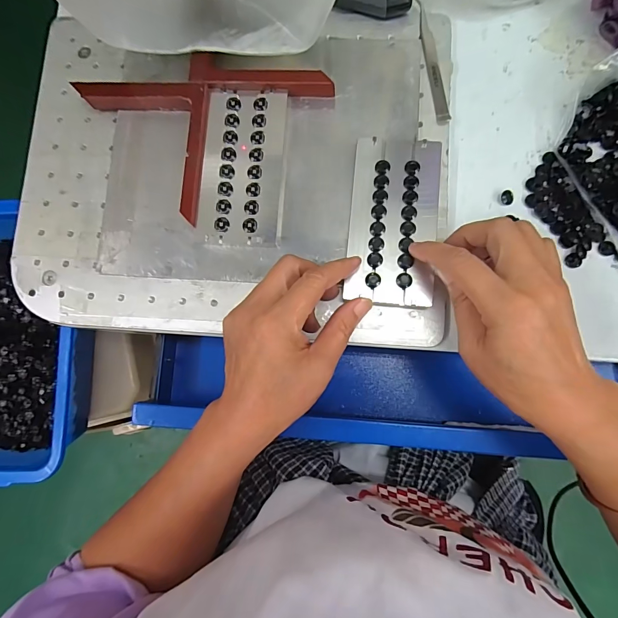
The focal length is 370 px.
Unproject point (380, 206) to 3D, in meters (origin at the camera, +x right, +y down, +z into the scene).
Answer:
(0.053, -0.075, 0.269)

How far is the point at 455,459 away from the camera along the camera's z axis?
34.7cm

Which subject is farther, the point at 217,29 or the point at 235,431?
the point at 217,29

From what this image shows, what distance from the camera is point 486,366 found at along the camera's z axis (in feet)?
0.711

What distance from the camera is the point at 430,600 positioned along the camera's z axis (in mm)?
170

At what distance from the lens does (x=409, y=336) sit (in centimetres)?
26.8

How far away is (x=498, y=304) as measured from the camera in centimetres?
20.0

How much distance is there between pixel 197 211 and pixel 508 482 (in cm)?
41.2

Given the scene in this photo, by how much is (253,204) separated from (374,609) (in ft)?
0.823

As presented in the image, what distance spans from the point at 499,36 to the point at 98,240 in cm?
36.5

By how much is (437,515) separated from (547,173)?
267 millimetres

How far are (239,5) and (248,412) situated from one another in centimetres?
30.7

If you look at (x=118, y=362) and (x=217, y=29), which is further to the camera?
(x=118, y=362)

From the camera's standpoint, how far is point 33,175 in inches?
12.25

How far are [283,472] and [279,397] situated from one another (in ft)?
0.367

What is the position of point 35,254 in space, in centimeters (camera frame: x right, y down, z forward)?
(-22.3, -4.4, 29.8)

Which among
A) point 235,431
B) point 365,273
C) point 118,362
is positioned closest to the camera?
point 235,431

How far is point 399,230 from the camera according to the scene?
0.871ft

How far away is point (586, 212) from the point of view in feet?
0.872

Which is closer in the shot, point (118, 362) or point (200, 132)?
point (200, 132)

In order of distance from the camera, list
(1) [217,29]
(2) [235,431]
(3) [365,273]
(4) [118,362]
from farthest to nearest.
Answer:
(4) [118,362] > (1) [217,29] > (3) [365,273] > (2) [235,431]

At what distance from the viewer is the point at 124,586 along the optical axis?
0.230 meters

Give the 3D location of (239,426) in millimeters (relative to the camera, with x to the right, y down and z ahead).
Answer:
(-43, 73, 228)
